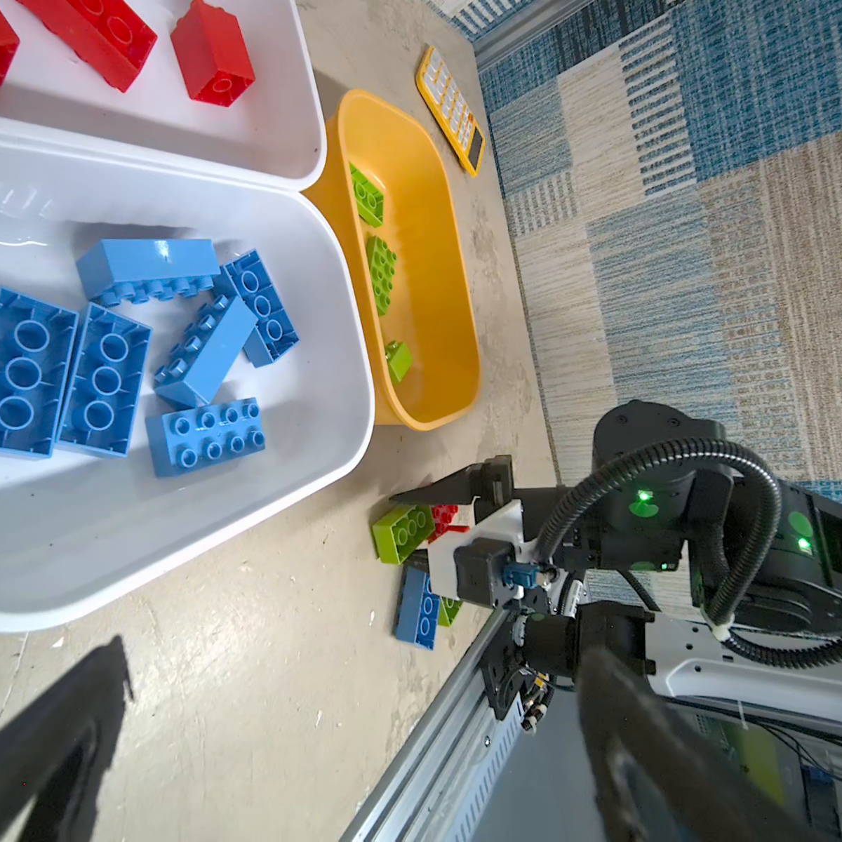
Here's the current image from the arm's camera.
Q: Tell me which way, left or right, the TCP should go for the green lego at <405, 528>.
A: right
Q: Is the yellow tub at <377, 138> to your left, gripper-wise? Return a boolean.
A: false
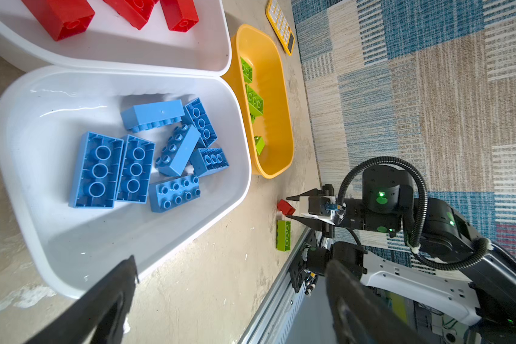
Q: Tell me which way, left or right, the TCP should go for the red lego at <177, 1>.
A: left
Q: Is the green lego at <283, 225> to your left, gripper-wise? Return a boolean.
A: false
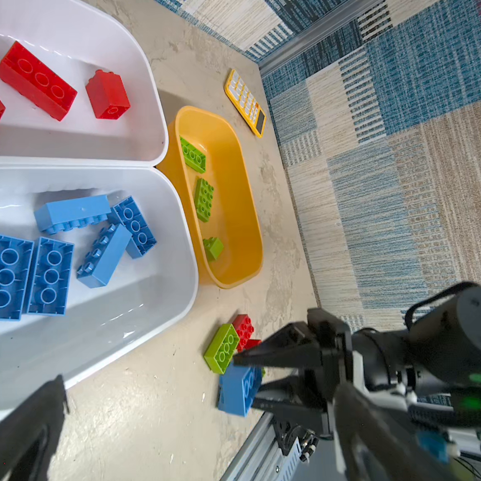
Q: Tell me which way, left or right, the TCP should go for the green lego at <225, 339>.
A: right
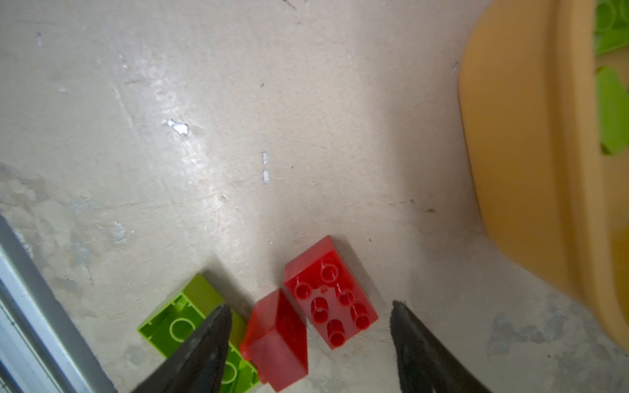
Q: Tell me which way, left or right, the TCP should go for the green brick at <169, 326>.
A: left
